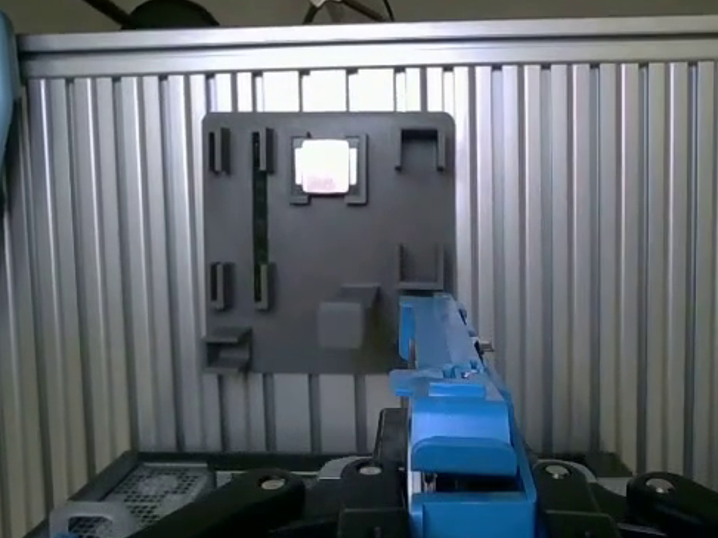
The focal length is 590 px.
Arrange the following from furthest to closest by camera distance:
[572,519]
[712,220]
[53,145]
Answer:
[53,145] → [712,220] → [572,519]

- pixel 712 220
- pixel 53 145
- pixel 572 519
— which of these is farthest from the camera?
pixel 53 145

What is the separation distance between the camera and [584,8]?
1.21 meters

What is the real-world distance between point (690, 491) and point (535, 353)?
387 mm

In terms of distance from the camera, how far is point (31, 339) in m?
0.52

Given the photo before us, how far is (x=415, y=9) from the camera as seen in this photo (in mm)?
1230

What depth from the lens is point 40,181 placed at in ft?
1.66

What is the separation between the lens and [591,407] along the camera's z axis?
0.48 m

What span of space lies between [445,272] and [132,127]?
0.29 metres

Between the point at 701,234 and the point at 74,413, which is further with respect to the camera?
the point at 74,413

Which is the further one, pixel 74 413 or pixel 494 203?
pixel 74 413

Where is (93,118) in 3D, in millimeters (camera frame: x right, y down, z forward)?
(-221, -126, 497)

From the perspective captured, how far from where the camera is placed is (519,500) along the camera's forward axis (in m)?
0.10

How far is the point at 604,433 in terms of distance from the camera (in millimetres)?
482

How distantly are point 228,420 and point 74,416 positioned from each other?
0.13 metres

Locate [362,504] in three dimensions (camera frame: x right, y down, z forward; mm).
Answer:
(1, 41, 103)

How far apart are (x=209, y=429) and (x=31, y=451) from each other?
157 mm

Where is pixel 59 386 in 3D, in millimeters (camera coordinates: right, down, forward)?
(-255, 100, 515)

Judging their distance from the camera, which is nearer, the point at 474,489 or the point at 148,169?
the point at 474,489

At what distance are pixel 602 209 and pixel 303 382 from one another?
0.942ft

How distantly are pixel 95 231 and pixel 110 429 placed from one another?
0.17m

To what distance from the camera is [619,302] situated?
473 mm

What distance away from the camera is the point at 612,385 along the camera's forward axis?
479 millimetres
